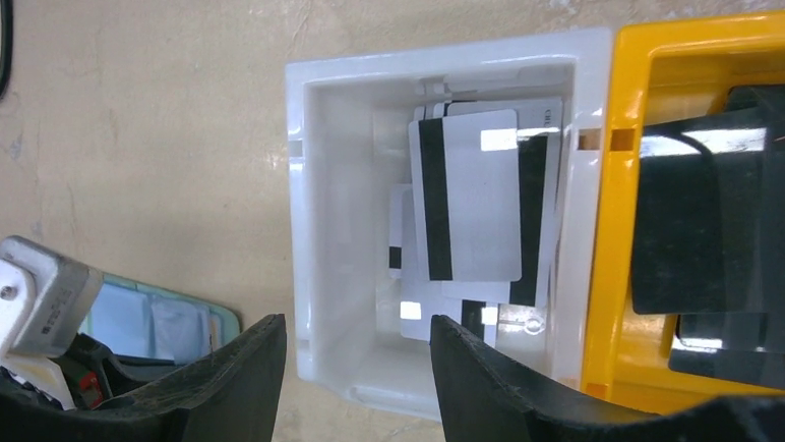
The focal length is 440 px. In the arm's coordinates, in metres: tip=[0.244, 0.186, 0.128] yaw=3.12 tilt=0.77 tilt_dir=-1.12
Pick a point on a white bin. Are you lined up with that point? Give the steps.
White bin: pixel (329, 71)
Spot straight below the gripper: (435, 273)
Offset right in the image ≈ -0.025 m
Offset up in the image ≈ 0.091 m
Image right, in the arm's axes = (cos(yaw), sin(yaw)) = (cos(3.12), sin(3.12)) = (-1.000, 0.022)
Image up, in the arm's axes = (-sin(yaw), cos(yaw)) = (-0.022, -1.000)
Move = offset right × image right + offset up × image up = -0.025 × (-1.000, 0.022) + 0.091 × (-0.022, -1.000) = (0.023, -0.092) m
New position = tip + move = (0.244, 0.186) + (0.023, -0.092) = (0.267, 0.094) m
Distance to move = √(0.023² + (-0.092)²) = 0.095 m
Lined up (within 0.02 m)? 0.095 ≥ 0.02, so no
